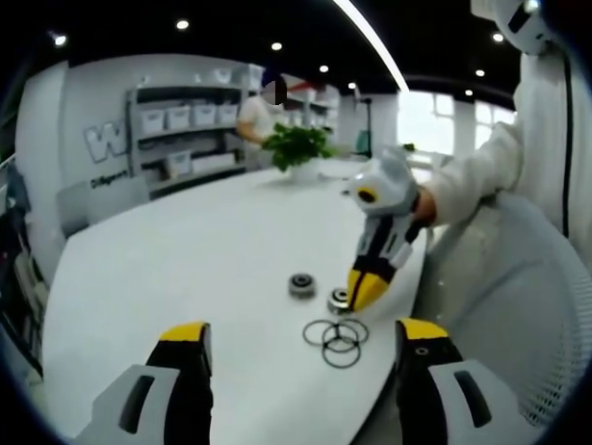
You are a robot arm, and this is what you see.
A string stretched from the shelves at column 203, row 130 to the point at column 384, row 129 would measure 4.14 m.
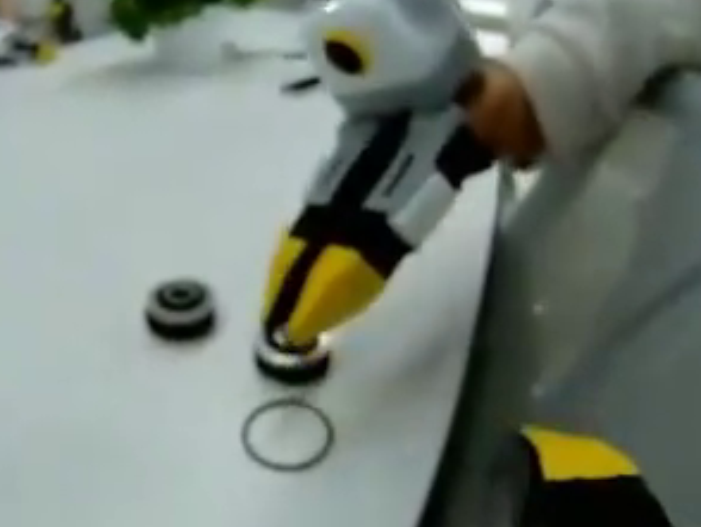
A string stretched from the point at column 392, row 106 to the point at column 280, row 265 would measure 0.10 m.
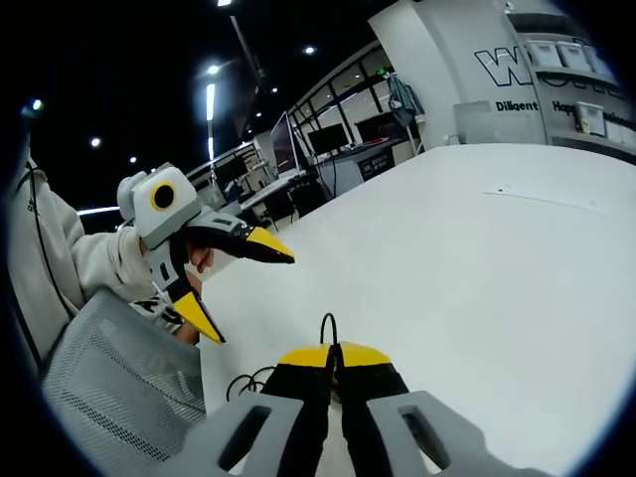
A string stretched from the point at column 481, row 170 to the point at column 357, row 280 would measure 0.47 m.
